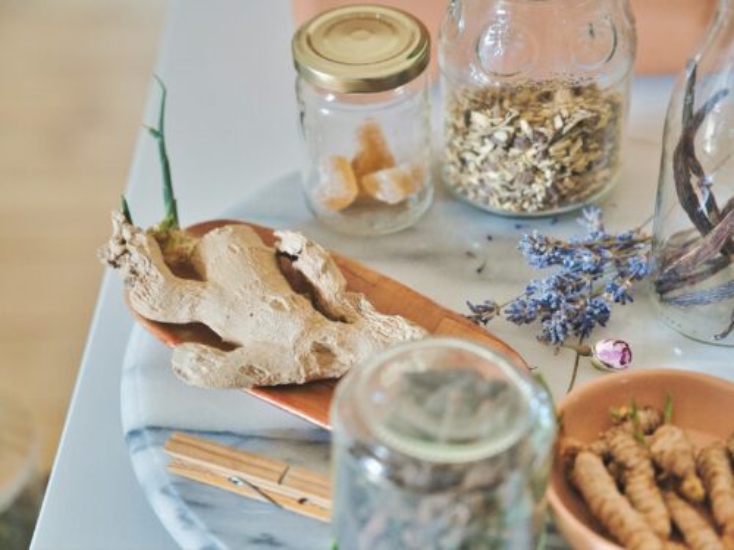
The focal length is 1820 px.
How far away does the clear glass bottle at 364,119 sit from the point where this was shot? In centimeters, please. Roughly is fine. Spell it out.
Seventy-two centimetres
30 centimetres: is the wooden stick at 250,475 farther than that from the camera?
Yes
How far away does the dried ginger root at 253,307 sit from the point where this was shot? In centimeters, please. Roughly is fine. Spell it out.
Sixty-four centimetres
